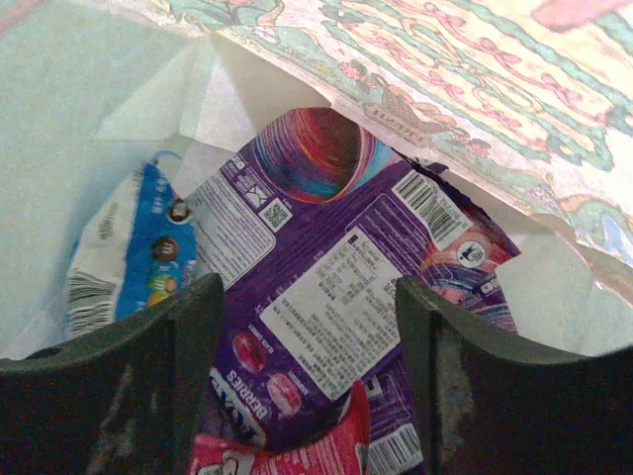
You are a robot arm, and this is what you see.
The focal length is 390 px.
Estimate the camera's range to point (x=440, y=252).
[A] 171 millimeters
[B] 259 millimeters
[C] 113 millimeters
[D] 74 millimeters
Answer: A
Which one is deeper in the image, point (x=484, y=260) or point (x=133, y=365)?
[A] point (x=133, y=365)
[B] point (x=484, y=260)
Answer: B
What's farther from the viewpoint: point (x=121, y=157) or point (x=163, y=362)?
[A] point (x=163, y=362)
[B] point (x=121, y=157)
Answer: B
